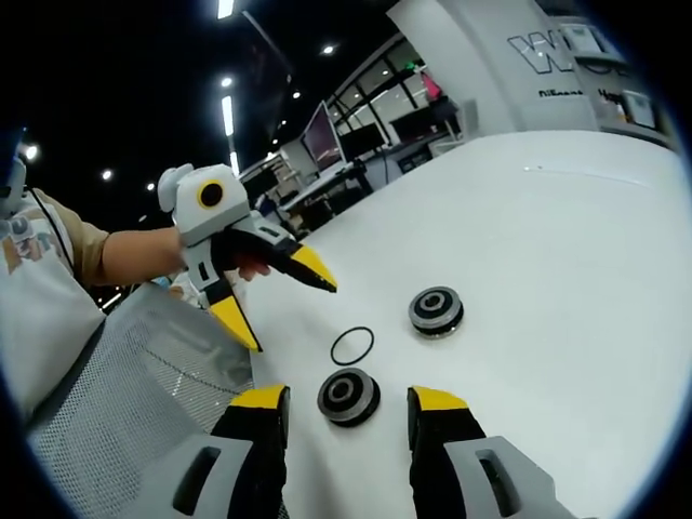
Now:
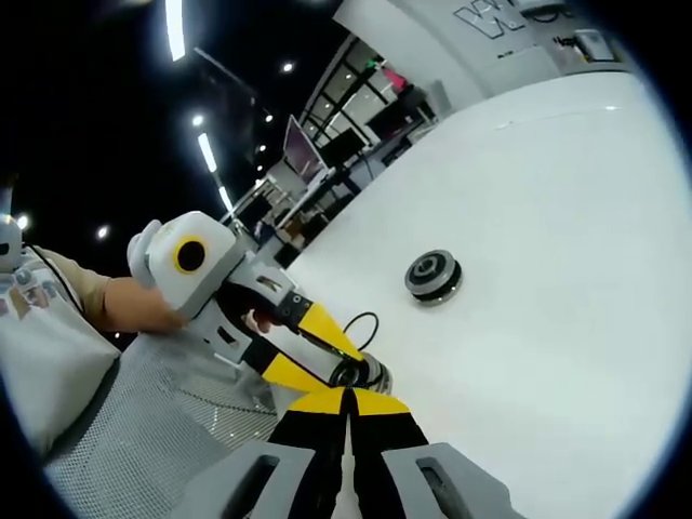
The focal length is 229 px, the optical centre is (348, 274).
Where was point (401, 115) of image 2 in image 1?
[428, 123]
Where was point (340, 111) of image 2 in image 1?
[367, 104]
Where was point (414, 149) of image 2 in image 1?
[436, 163]
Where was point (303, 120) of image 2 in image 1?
[329, 104]
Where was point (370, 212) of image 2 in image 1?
[380, 218]
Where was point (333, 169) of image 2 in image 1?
[351, 164]
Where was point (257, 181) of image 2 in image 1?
[269, 153]
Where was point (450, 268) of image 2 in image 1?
[455, 310]
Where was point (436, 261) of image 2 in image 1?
[443, 299]
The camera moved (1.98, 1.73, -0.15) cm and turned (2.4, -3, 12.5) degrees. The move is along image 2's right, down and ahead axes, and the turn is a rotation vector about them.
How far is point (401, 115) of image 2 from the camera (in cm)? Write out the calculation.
Same point in image 1: (428, 123)
Lens distortion: too large to triangulate
Estimated depth ≈ 215.9 cm
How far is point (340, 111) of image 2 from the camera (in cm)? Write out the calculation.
Same point in image 1: (367, 104)
Lens distortion: too large to triangulate
Estimated depth ≈ 318.3 cm
